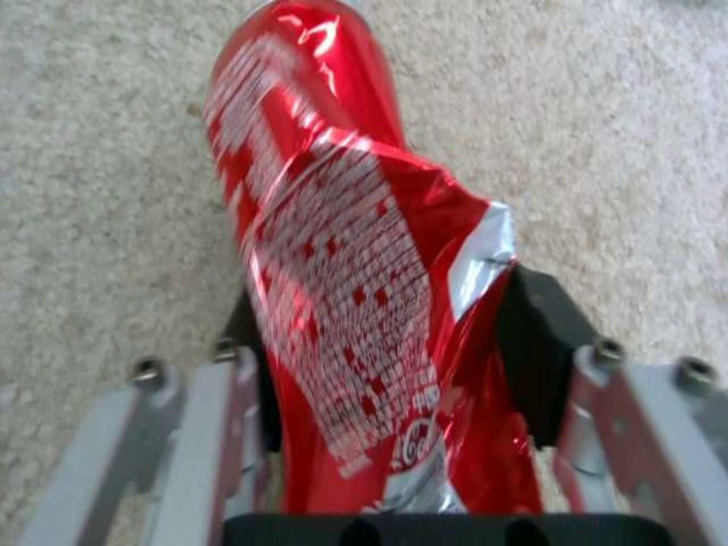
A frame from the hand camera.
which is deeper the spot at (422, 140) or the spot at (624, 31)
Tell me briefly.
Farther: the spot at (624, 31)
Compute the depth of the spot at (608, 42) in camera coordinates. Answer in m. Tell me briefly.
Roughly 0.195 meters from the viewpoint.
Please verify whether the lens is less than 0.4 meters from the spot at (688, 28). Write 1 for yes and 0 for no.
1
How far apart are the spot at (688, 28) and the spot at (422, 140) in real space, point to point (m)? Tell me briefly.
About 0.165 meters, straight-line.
